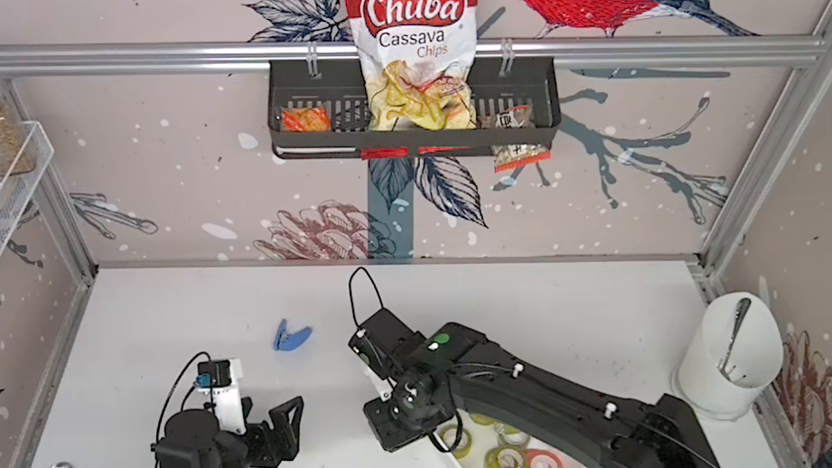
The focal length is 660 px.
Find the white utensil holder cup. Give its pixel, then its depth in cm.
(731, 360), 97.8 cm
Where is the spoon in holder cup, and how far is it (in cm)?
(731, 371), 103.7 cm
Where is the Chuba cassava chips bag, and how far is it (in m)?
(415, 82), 0.876 m
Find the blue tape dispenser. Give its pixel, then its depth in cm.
(286, 342), 108.9 cm
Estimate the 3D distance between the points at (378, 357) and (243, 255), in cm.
59.6
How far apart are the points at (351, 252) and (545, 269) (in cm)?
36.5
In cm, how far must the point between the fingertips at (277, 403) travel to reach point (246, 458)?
12.2
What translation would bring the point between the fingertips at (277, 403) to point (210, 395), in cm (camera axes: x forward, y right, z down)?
-12.2, -6.2, -2.6
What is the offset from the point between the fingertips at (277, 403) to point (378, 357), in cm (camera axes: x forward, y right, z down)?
-14.1, 13.3, -7.1
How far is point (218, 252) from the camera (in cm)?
125.9
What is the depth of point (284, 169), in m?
1.14
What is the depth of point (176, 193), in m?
1.17
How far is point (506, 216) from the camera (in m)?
1.22
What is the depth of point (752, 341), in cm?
95.7
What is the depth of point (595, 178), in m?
1.17
